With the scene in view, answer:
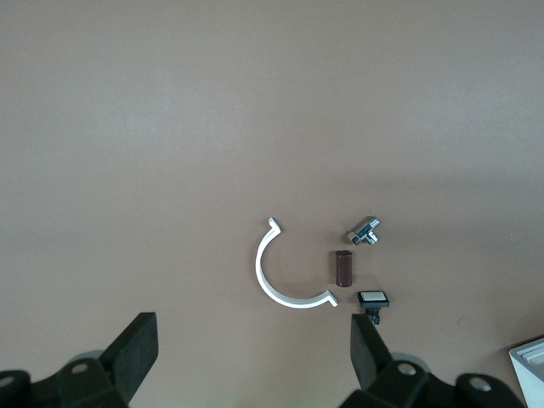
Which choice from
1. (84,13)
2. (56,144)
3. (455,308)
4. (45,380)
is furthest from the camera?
(455,308)

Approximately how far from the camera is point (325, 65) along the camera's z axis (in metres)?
0.55

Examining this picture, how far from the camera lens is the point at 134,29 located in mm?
541

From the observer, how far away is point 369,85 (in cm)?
55.1

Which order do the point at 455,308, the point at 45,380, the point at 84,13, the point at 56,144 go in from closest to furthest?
the point at 45,380 < the point at 84,13 < the point at 56,144 < the point at 455,308

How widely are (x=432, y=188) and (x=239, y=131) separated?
13.95 inches

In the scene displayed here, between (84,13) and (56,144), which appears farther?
(56,144)

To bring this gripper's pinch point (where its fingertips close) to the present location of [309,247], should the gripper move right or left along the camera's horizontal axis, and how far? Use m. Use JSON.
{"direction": "right", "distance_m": 0.075}

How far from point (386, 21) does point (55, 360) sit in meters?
0.88

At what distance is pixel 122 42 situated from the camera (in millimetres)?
546

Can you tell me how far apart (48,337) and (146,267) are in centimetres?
25.9

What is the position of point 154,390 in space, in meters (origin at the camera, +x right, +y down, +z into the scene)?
(-0.247, 0.375, 0.669)

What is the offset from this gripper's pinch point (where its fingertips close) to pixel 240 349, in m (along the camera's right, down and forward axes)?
(-0.058, 0.218, 0.483)

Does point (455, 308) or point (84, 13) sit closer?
point (84, 13)

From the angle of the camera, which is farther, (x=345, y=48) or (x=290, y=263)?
(x=290, y=263)

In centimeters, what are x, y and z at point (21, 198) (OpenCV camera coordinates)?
(-46.4, -1.7, 59.9)

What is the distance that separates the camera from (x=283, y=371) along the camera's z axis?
2.144ft

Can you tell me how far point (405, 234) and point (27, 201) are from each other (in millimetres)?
694

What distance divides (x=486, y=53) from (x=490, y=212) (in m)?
0.27

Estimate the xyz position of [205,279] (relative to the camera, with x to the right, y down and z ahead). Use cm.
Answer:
(-13.1, 13.5, 62.1)

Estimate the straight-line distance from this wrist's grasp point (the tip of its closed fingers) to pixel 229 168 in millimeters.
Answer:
443

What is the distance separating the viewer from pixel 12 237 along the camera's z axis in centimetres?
61.3

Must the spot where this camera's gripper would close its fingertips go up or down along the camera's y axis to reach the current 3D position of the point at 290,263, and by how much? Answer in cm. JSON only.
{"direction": "down", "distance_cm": 4.1}

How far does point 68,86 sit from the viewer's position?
1.838 feet

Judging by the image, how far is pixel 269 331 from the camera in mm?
638

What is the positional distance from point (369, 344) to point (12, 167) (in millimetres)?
700

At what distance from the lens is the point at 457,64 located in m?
0.54
